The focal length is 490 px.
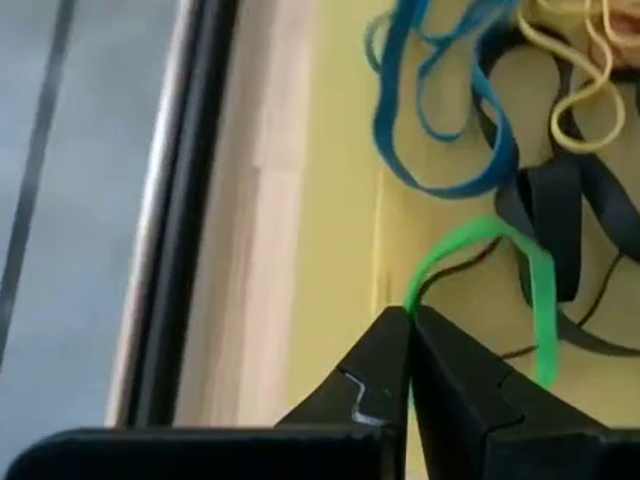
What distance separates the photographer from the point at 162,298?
0.826 ft

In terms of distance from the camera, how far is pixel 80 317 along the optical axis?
1531mm

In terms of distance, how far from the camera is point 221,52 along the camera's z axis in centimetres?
26.6

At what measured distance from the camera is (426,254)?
0.211m

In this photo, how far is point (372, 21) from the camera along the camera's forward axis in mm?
228

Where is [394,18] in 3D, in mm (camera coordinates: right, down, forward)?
(35, -102, 223)

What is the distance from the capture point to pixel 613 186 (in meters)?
0.176

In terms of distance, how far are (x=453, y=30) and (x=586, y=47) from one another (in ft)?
0.188

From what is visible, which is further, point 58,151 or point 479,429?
point 58,151

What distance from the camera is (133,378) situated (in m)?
0.253

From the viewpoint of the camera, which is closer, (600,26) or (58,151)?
(600,26)

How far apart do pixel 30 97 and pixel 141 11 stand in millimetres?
499

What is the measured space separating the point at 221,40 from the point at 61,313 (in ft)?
5.001

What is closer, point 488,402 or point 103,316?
point 488,402

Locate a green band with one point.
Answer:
(538, 298)

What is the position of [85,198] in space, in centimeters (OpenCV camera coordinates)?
(-72.0, -12.8, 159.7)

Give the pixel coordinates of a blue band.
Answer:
(418, 100)

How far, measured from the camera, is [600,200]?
17.8cm

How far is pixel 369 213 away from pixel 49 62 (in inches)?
74.55
